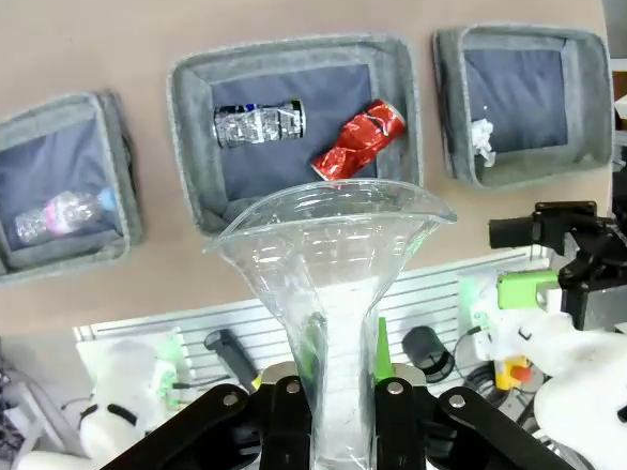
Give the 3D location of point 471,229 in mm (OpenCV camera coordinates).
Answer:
(250, -10, 582)

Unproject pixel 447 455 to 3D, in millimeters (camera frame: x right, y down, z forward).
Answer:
(39, 65, 97)

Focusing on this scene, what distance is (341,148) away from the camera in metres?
0.468

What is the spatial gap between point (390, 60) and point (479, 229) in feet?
0.984

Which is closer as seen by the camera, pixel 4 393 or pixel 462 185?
pixel 462 185

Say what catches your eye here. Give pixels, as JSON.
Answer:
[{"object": "cup", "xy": [331, 305]}]

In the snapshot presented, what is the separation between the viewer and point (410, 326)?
79.5 centimetres

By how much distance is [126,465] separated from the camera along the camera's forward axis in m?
0.075

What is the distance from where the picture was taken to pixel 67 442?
1678 millimetres

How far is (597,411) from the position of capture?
0.417m

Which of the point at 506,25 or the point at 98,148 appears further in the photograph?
the point at 98,148

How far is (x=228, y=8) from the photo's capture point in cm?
44.0

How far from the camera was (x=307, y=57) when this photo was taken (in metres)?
0.467

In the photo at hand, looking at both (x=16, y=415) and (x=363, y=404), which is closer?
(x=363, y=404)

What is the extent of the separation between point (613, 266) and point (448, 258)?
1.309 ft

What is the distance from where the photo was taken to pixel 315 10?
454mm

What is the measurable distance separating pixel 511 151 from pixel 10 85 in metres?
0.777

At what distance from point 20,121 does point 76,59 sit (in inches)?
4.67
